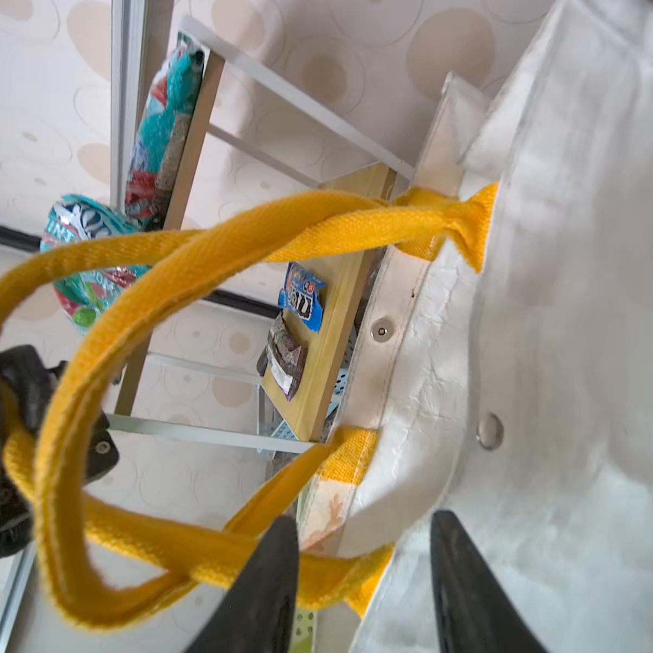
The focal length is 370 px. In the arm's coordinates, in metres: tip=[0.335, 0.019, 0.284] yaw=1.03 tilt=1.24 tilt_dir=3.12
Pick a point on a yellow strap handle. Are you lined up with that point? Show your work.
Yellow strap handle: pixel (199, 254)
Where the gripper would land if it went straight down: (559, 530)
Gap right in the picture ≈ -0.006 m
Gap up in the picture ≈ 0.066 m
Picture right, in the arm's axes = (cos(yaw), sin(yaw)) = (cos(1.03), sin(1.03)) = (0.515, 0.857)
Picture up, in the arm's axes = (-sin(yaw), cos(yaw)) = (-0.857, 0.515)
Move = gap right × picture right + gap up × picture up = -0.006 × (0.515, 0.857) + 0.066 × (-0.857, 0.515) = (-0.060, 0.029) m
Goal = tip + move = (0.335, 0.019) + (-0.060, 0.029) = (0.275, 0.048) m
Distance to move = √((-0.060)² + 0.029²) = 0.067 m
Lined up (within 0.02 m)? 0.067 ≥ 0.02, so no
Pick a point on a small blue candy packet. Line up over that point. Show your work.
Small blue candy packet: pixel (297, 297)
Where the gripper would land if it went straight down: (559, 530)
Gap right in the picture ≈ -0.256 m
Gap up in the picture ≈ 0.231 m
Picture right, in the arm's axes = (cos(yaw), sin(yaw)) = (cos(1.03), sin(1.03)) = (0.515, 0.857)
Picture up, in the arm's axes = (-sin(yaw), cos(yaw)) = (-0.857, 0.515)
Move = gap right × picture right + gap up × picture up = -0.256 × (0.515, 0.857) + 0.231 × (-0.857, 0.515) = (-0.330, -0.100) m
Goal = tip + move = (0.335, 0.019) + (-0.330, -0.100) = (0.005, -0.081) m
Distance to move = √((-0.330)² + (-0.100)²) = 0.345 m
Already lined up (within 0.02 m)? 0.345 ≥ 0.02, so no
